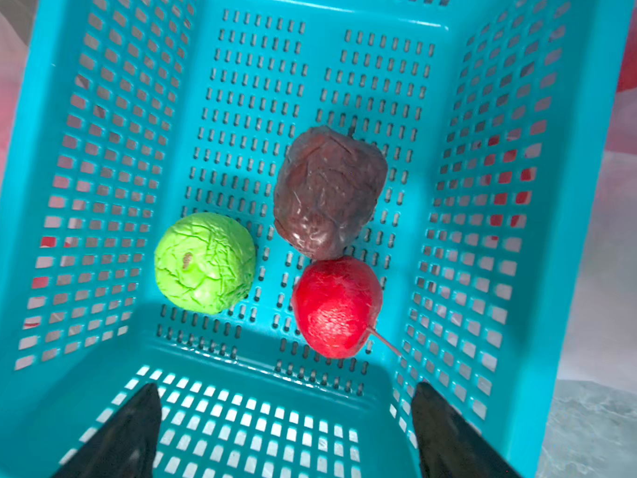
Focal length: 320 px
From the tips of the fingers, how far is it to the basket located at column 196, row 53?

About 9.8 inches.

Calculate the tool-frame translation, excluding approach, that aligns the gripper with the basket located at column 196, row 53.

Left 3.0 inches, up 3.5 inches.

